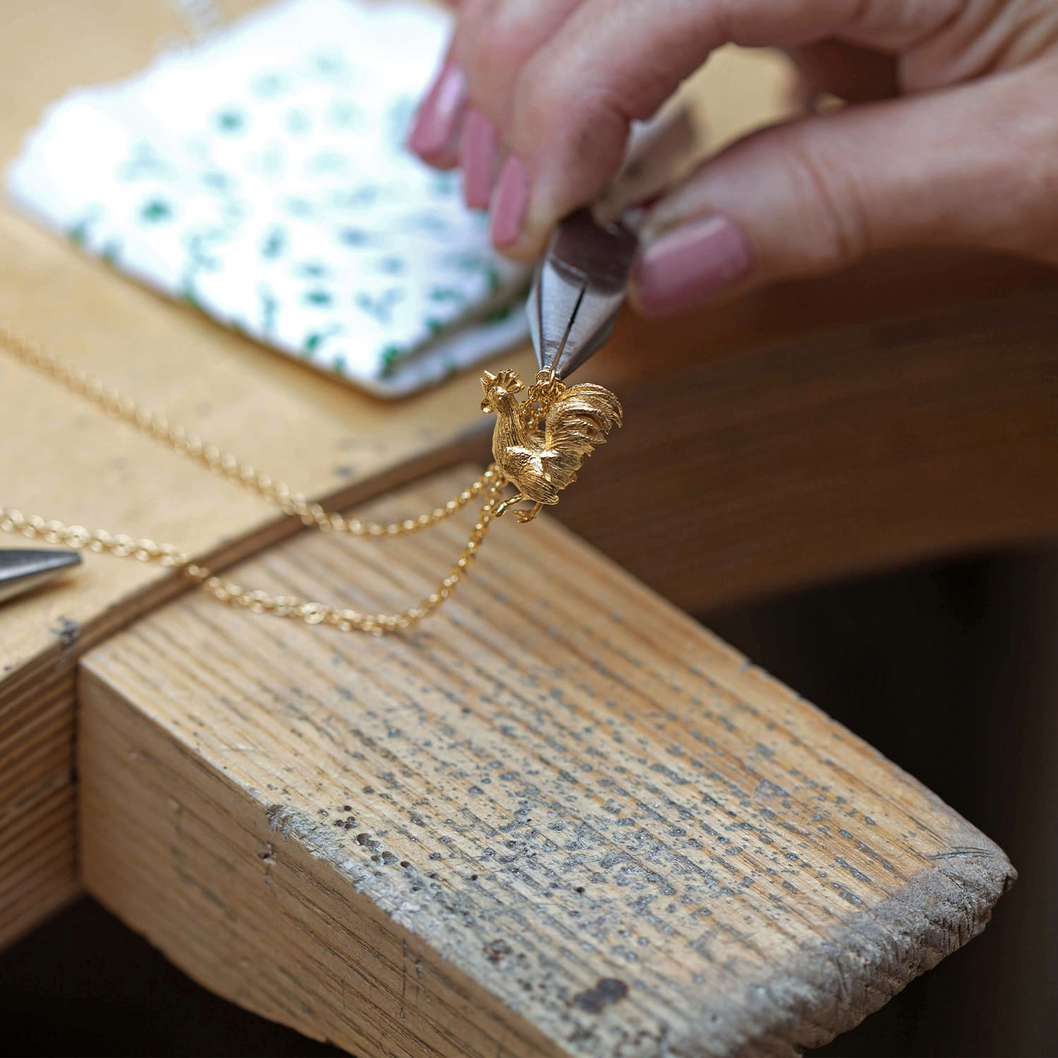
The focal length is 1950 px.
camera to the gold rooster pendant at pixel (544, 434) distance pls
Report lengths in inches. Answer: 9.0 inches
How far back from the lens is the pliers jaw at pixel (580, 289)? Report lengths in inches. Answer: 9.8 inches
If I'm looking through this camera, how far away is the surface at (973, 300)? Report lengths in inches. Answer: 11.7 inches
